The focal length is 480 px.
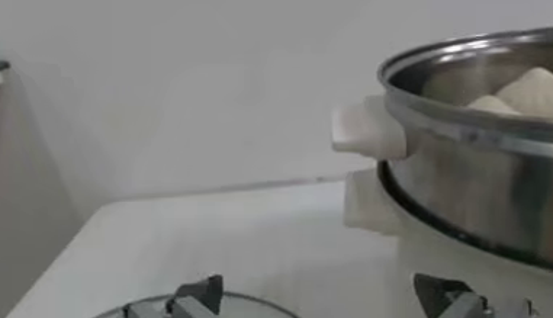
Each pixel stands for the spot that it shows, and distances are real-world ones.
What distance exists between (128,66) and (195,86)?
0.302 ft

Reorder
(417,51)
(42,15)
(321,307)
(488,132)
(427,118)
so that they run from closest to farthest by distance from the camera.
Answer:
(488,132) < (427,118) < (417,51) < (321,307) < (42,15)

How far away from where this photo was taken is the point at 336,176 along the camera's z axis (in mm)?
692

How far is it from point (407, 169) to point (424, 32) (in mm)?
386

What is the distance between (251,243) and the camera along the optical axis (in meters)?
0.56

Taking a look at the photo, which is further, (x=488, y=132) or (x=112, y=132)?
(x=112, y=132)

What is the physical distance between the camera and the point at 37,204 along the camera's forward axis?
0.72 m

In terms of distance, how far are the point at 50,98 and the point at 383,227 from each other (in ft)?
1.76

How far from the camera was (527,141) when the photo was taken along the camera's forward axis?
20.6 centimetres

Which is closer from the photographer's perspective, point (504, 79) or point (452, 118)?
point (452, 118)

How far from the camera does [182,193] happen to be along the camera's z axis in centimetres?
71.0

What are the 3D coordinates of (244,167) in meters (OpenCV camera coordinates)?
(-0.045, 0.013, 0.694)

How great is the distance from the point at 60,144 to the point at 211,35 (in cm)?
27.0

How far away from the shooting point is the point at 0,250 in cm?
75.4

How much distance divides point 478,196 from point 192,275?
0.35 meters

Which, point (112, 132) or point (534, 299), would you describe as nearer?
point (534, 299)

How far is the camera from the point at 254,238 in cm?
56.6

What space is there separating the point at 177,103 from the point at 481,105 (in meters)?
0.45

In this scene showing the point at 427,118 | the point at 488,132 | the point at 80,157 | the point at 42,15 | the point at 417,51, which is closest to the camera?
the point at 488,132

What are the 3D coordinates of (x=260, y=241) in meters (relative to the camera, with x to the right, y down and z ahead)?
(-0.018, 0.097, 0.557)

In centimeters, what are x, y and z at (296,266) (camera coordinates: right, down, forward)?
(2.2, 11.4, 50.3)

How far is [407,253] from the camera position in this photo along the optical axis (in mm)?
322

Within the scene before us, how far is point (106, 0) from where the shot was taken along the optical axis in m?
0.62
